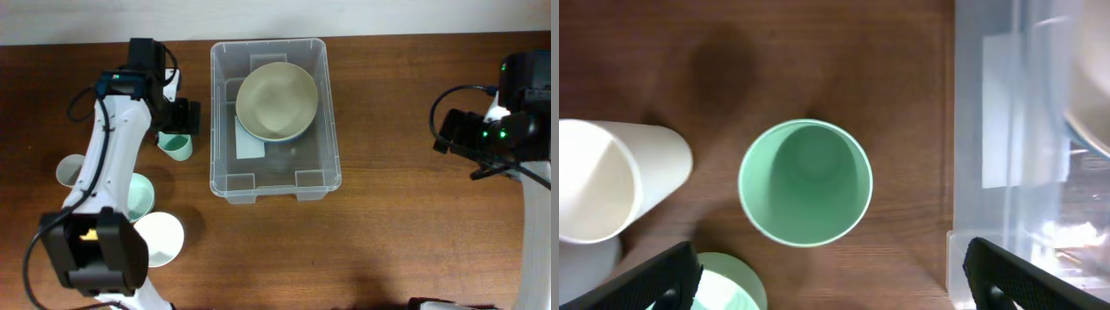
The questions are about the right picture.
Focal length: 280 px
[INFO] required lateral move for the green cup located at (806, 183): left
